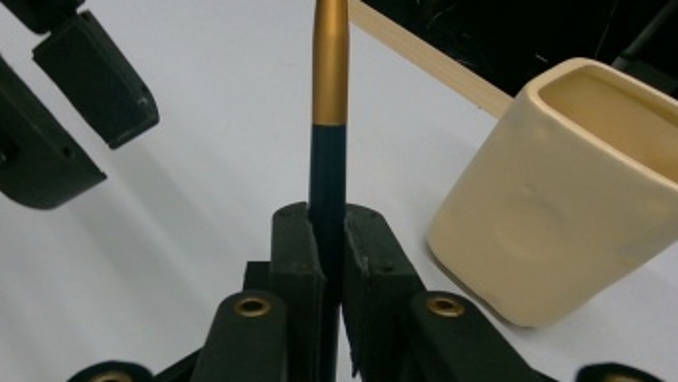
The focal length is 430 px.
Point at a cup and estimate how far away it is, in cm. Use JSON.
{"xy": [574, 198], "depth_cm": 17.6}
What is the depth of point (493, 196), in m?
0.204
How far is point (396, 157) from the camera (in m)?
0.315
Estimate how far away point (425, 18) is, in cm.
172.0
